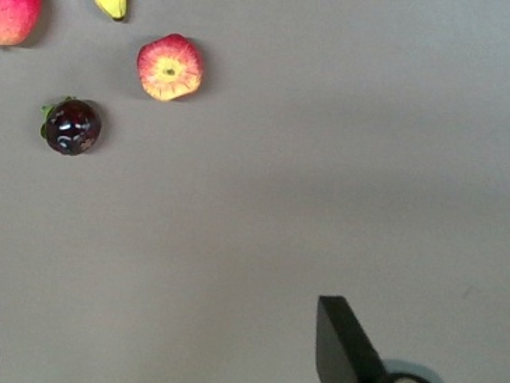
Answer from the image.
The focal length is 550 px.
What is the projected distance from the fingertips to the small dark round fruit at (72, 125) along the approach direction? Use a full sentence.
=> The along-axis distance from the fingertips to the small dark round fruit at (72, 125) works out to 16.2 inches.
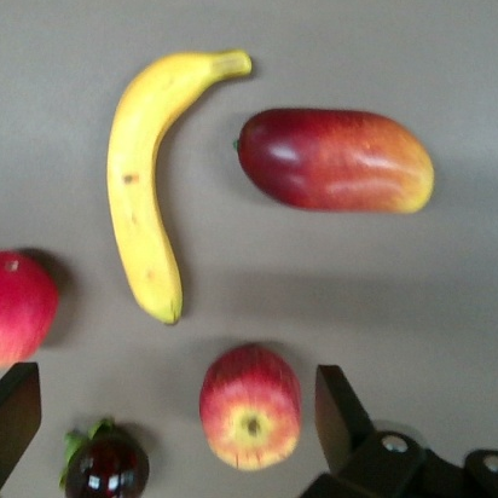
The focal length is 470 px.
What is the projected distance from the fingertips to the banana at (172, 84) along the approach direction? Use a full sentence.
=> The along-axis distance from the fingertips to the banana at (172, 84) works out to 5.9 inches.
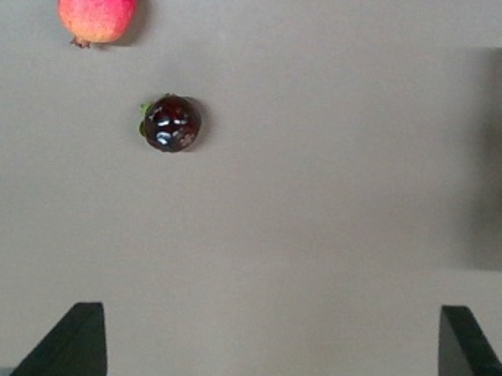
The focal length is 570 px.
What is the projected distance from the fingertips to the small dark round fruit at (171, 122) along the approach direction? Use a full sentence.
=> The along-axis distance from the fingertips to the small dark round fruit at (171, 122) works out to 16.8 inches.
